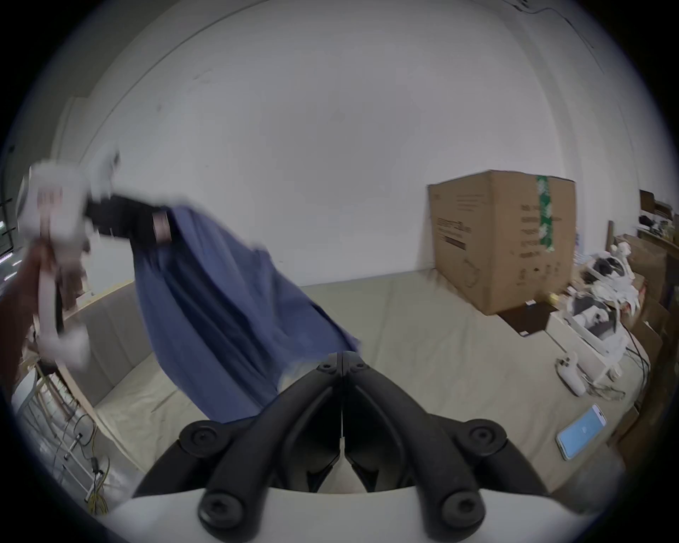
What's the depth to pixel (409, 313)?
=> 72.4 cm
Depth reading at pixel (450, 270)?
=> 90.9 cm
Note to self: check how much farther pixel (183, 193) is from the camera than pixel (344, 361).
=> 102.6 cm
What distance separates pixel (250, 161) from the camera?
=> 104.8 cm
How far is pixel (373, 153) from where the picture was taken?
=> 99.9 cm
